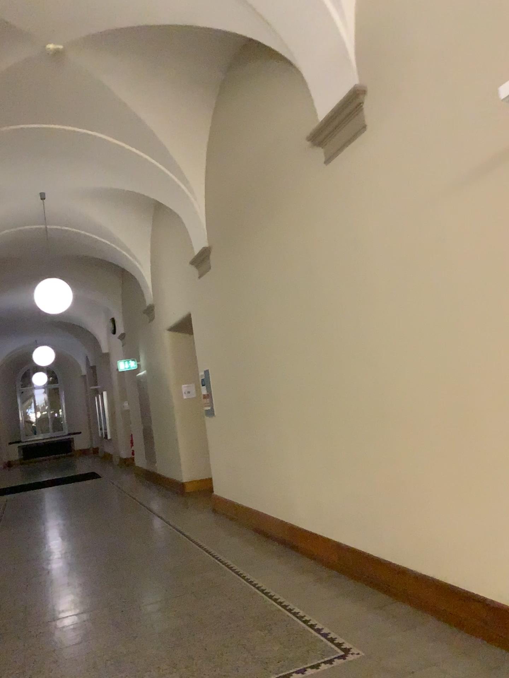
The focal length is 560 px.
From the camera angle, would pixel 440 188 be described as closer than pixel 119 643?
Yes

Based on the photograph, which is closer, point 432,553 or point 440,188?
point 440,188

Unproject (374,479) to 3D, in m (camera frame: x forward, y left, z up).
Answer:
(3.86, -0.83, -1.02)

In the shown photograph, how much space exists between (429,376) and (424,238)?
79 cm

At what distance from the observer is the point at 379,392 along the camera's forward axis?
373cm

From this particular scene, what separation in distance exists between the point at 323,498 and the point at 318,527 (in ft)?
0.97

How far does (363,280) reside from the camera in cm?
378

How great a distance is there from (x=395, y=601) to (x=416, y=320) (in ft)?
5.95

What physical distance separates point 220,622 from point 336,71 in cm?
376

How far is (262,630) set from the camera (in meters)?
3.40

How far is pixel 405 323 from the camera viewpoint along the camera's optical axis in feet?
11.2

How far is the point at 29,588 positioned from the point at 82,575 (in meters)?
0.43

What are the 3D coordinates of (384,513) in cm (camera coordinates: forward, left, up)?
(377, -88, -122)

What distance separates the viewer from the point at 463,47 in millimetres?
2783

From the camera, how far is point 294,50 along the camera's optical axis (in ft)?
13.0

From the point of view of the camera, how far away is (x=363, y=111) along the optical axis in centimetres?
362

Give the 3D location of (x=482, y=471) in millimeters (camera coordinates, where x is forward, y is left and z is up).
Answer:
(2908, -1184, -723)

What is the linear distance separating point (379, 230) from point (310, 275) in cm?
97

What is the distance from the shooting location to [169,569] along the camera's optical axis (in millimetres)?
4801

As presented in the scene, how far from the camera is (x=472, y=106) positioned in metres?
2.77
